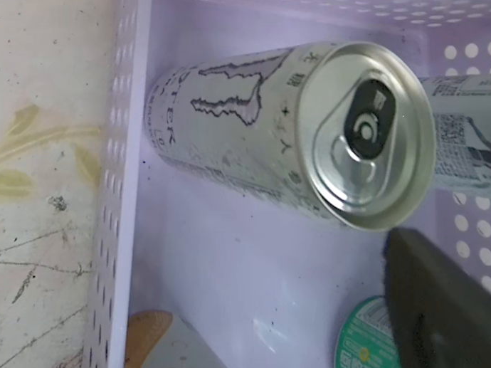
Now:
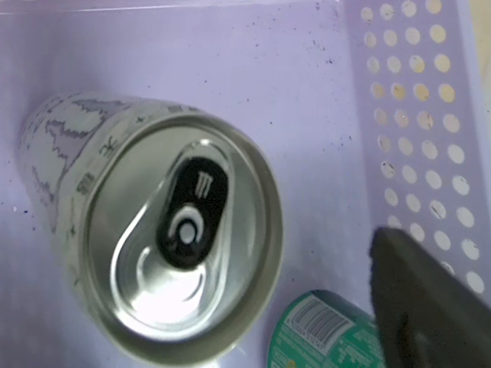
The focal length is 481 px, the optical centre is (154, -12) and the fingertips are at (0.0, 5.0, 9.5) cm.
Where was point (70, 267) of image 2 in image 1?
[278, 142]
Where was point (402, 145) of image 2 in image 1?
[480, 201]
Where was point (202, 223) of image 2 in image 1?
[376, 128]
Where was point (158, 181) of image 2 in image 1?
[347, 90]
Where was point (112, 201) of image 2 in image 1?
[315, 95]
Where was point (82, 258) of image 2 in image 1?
[294, 131]
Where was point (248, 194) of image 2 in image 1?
[407, 127]
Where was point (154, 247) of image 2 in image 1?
[342, 137]
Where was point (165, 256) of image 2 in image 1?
[350, 146]
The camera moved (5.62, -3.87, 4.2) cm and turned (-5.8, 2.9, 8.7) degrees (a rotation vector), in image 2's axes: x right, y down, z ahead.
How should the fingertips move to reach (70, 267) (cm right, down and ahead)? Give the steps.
Match in image 1: (278, 142)
Lens distortion: small
With the camera's turn undone = (278, 142) rotated by (5.8, -2.9, -8.7) degrees = (267, 71)
Shift in x = 267 - 70 = 197 px
Pixels from centre = 267 - 154 = 113 px
Depth = (focal length × move right - pixels from centre × move ahead) / shift = (481 × 5.62 - 113 × 4.2) / 197 = (2703.22 - 474.6) / 197 = 2228.62 / 197 = 11.3 cm
Right of the camera ≈ -2.0 cm
Down from the camera ≈ 6.2 cm
From the fingertips = (right, down, depth) - fingertips = (-2.0, 6.2, 11.3) - (0.0, 5.0, 9.5) = (-2.0, 1.2, 1.8) cm
Between the fingers? maybe
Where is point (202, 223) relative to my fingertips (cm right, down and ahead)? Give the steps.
Match in image 1: (376, 128)
Lens distortion: small
With the camera's turn undone = (376, 128) rotated by (5.8, -2.9, -8.7) degrees = (357, 43)
Shift in y = 43 - 223 = -180 px
Pixels from centre = 43 - (-12) = 55 px
Depth = (focal length × move down - pixels from centre × move ahead) / shift = (481 × (-3.87) - 55 × 4.2) / (-180) = (-1861.47 - 231) / (-180) = -2092.47 / (-180) = 11.6 cm
Right of the camera ≈ 1.2 cm
Down from the camera ≈ 5.3 cm
From the fingertips = (right, down, depth) - fingertips = (1.2, 5.3, 11.6) - (0.0, 5.0, 9.5) = (1.2, 0.3, 2.1) cm
Between the fingers? no
